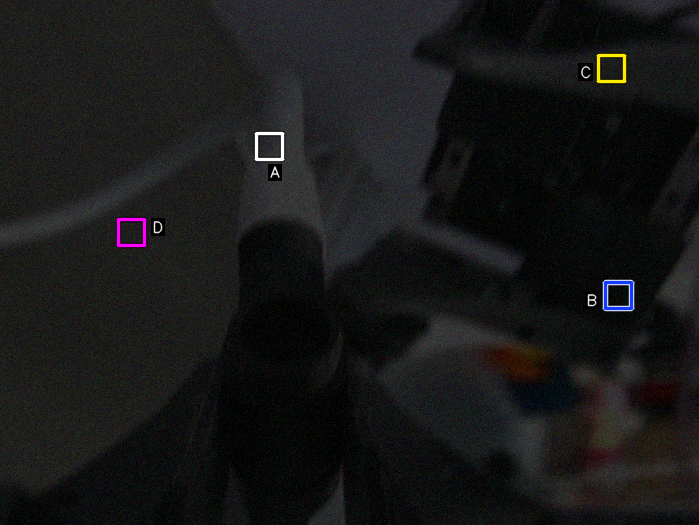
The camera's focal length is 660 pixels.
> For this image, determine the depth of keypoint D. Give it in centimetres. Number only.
52.2
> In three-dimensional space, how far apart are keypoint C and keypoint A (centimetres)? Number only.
10.4
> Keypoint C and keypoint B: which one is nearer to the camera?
keypoint C
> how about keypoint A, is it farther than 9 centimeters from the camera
Yes
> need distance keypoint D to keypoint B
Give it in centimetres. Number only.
38.4
